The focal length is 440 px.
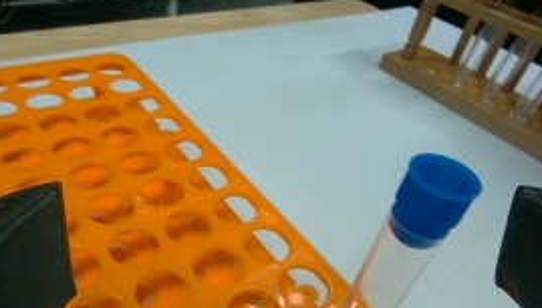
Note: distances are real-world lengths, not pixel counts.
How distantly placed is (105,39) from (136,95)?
0.24 metres

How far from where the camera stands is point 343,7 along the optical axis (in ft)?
2.19

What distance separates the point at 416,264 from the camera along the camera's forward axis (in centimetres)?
11.1

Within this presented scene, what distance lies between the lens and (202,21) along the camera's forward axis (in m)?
0.53

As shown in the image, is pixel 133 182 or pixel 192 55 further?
pixel 192 55

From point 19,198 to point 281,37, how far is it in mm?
430

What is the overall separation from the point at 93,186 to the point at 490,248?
8.92 inches

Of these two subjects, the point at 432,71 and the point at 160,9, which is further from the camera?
the point at 160,9

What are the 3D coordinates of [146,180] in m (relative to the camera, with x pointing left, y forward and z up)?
(0.054, 0.186, -0.011)

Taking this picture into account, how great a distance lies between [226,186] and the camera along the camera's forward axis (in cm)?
19.3

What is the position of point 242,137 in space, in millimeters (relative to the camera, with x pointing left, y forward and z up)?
(21, 313, 11)

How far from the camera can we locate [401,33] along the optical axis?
21.61 inches

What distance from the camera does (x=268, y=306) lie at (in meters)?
0.15

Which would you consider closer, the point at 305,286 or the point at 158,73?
the point at 305,286

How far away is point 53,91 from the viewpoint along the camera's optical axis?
23.0 centimetres

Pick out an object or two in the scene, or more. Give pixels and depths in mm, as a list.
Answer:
- tube (389, 274): 116 mm
- matt blue plastic cap (434, 192): 96 mm

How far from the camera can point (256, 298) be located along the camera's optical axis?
0.15 metres

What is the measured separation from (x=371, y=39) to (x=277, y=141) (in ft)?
0.84
